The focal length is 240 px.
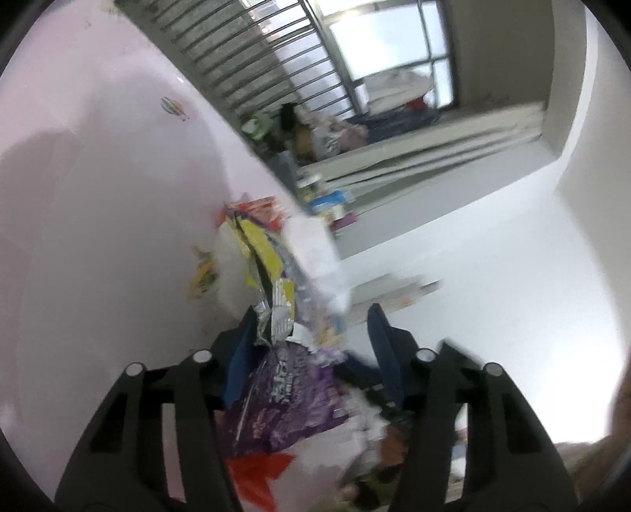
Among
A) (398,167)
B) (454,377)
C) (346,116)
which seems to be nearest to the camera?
(454,377)

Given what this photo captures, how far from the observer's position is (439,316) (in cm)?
176.3

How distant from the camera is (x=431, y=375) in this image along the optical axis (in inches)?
2.59

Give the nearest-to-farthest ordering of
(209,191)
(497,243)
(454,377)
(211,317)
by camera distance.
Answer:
1. (454,377)
2. (211,317)
3. (209,191)
4. (497,243)

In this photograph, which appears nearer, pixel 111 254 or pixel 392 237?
pixel 111 254

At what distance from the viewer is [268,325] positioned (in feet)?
0.36

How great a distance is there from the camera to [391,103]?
1594 mm

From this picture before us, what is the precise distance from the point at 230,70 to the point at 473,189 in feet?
7.26

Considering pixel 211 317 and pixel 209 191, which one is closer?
pixel 211 317

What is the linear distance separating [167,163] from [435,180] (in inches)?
69.55

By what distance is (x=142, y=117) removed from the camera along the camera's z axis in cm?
18.2

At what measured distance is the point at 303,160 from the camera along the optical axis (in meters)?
1.56

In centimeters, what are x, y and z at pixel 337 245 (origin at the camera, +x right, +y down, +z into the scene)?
(15.4, -7.4, 168.7)

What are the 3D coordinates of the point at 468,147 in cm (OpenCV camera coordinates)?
(111.3, -78.0, 136.2)

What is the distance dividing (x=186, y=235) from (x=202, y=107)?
0.26 m

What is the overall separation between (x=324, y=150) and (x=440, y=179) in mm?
882

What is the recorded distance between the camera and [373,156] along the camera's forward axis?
4.469 feet

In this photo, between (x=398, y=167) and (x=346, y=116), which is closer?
(x=398, y=167)

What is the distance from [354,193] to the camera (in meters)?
1.71

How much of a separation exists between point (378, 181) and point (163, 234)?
5.222 feet

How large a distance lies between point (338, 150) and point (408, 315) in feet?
4.58

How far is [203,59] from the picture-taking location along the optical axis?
137.6 centimetres

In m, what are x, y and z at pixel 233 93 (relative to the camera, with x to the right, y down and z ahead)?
(-0.752, -1.486, 1.754)
